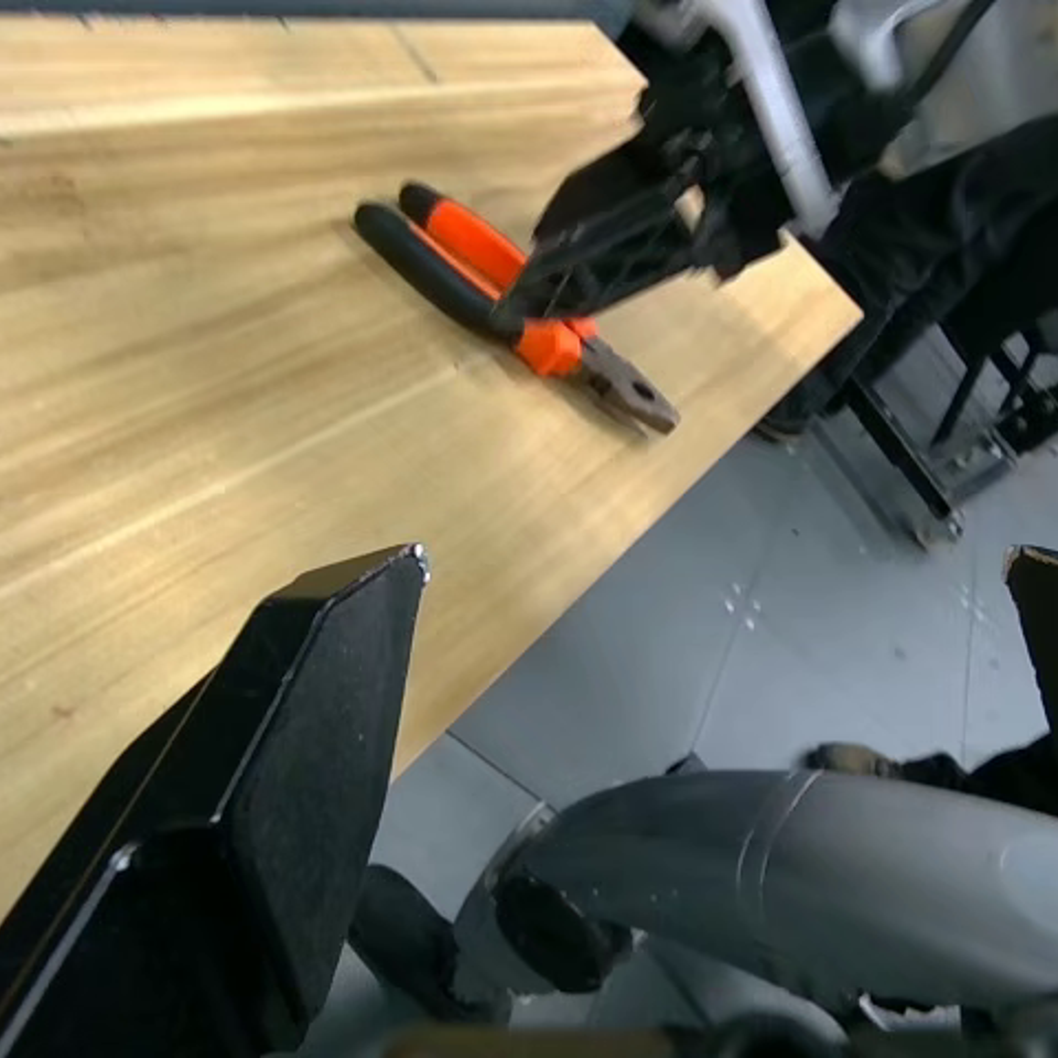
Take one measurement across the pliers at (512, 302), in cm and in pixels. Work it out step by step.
Physical span ~ 14.5 cm
Opposite edges: (380, 203), (675, 424)
Span in pixels = sqrt((675 - 380)**2 + (424 - 203)**2) = 369 px
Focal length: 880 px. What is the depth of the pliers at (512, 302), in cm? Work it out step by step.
Distance = focal length * physical span / span in pixels = 880 * 14.5 / 369 = 34.6 cm
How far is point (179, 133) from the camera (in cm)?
30.9
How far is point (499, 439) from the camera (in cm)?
32.1
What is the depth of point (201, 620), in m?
0.220
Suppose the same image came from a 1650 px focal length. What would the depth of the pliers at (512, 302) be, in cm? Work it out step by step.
Distance = focal length * physical span / span in pixels = 1650 * 14.5 / 369 = 64.8 cm
